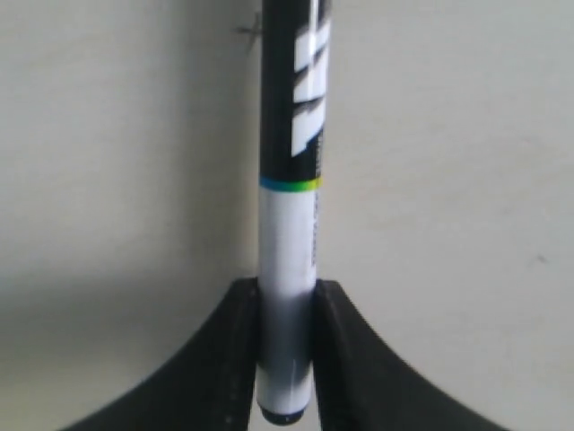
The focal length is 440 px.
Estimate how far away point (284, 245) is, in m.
0.099
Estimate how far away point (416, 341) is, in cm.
13.7
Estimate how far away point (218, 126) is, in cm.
11.4
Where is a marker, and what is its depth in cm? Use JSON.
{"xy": [296, 24], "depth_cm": 8.5}
